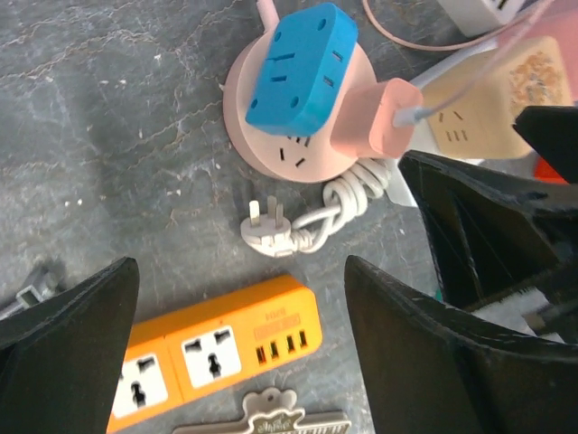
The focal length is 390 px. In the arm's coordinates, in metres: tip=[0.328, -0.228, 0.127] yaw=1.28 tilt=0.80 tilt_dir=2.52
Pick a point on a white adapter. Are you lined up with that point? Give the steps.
White adapter: at (479, 17)
Where the gripper would land if lowered vertically: (184, 224)
Error right in the picture ≈ 0.219 m
Error up in the picture ≈ 0.147 m
Picture right, in the arm's axes = (cos(yaw), sin(yaw)) = (cos(1.28), sin(1.28)) = (0.287, 0.958)
Picture up, in the arm's axes = (-sin(yaw), cos(yaw)) = (-0.958, 0.287)
Move = error right · picture right + error up · picture up = 0.219 · (0.287, 0.958) + 0.147 · (-0.958, 0.287) = (-0.078, 0.252) m
Goal = tip + move = (0.328, -0.228) + (-0.078, 0.252) = (0.250, 0.024) m
Distance to move = √((-0.078)² + 0.252²) = 0.264 m
Lined up (within 0.02 m)? 0.264 ≥ 0.02, so no
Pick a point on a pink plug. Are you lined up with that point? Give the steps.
Pink plug: at (367, 137)
Where the gripper would land if lowered vertically: (184, 224)
Error right in the picture ≈ 0.091 m
Error up in the picture ≈ 0.053 m
Picture right, in the arm's axes = (cos(yaw), sin(yaw)) = (cos(1.28), sin(1.28)) = (0.287, 0.958)
Picture up, in the arm's axes = (-sin(yaw), cos(yaw)) = (-0.958, 0.287)
Move = error right · picture right + error up · picture up = 0.091 · (0.287, 0.958) + 0.053 · (-0.958, 0.287) = (-0.025, 0.102) m
Goal = tip + move = (0.328, -0.228) + (-0.025, 0.102) = (0.303, -0.126) m
Distance to move = √((-0.025)² + 0.102²) = 0.105 m
Lined up (within 0.02 m)? 0.105 ≥ 0.02, so no
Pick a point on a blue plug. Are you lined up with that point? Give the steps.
Blue plug: at (303, 70)
Where the gripper would land if lowered vertically: (184, 224)
Error right in the picture ≈ 0.047 m
Error up in the picture ≈ 0.085 m
Picture right, in the arm's axes = (cos(yaw), sin(yaw)) = (cos(1.28), sin(1.28)) = (0.287, 0.958)
Picture up, in the arm's axes = (-sin(yaw), cos(yaw)) = (-0.958, 0.287)
Move = error right · picture right + error up · picture up = 0.047 · (0.287, 0.958) + 0.085 · (-0.958, 0.287) = (-0.068, 0.069) m
Goal = tip + move = (0.328, -0.228) + (-0.068, 0.069) = (0.260, -0.159) m
Distance to move = √((-0.068)² + 0.069²) = 0.097 m
Lined up (within 0.02 m)? 0.097 ≥ 0.02, so no
